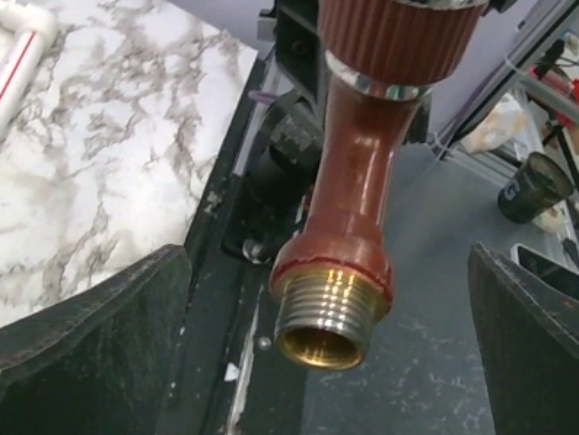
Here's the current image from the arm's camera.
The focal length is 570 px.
the depth at pixel [9, 66]? (Unit: centimetres) No need to be exact.
55
what depth is pixel [378, 225] at
(Unit: centimetres) No need to be exact.
13
Looking at this photo, what's the depth of pixel [387, 54]? (Unit: centimetres) No need to be exact.
12
